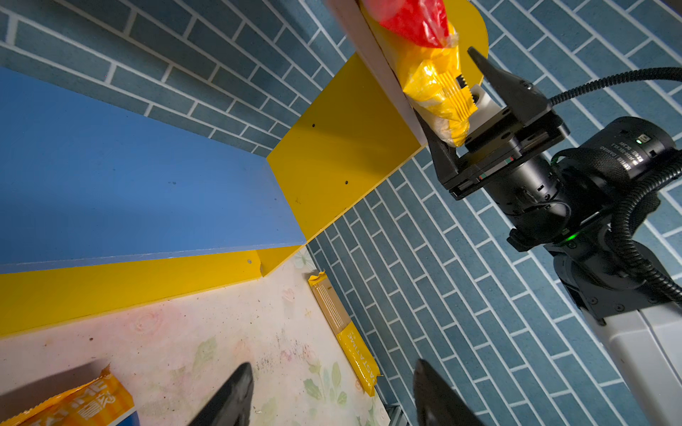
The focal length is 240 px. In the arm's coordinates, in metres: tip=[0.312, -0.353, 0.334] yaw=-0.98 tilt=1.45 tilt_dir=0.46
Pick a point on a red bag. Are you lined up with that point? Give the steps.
Red bag: at (413, 18)
Going straight down, the gripper lands: below the image
Error right in the image ≈ -0.052 m
Error up in the image ≈ 0.086 m
Image right, in the arm's axes = (cos(yaw), sin(yaw)) = (cos(-0.98), sin(-0.98)) = (0.557, -0.830)
Image up, in the arm's axes = (-sin(yaw), cos(yaw)) = (0.830, 0.557)
Move = error right × image right + error up × image up = -0.052 × (0.557, -0.830) + 0.086 × (0.830, 0.557) = (0.042, 0.091) m
Goal = tip + move = (0.312, -0.353) + (0.042, 0.091) = (0.354, -0.262) m
Distance to move = √(0.042² + 0.091²) = 0.100 m
Lined up (within 0.02 m)? 0.100 ≥ 0.02, so no
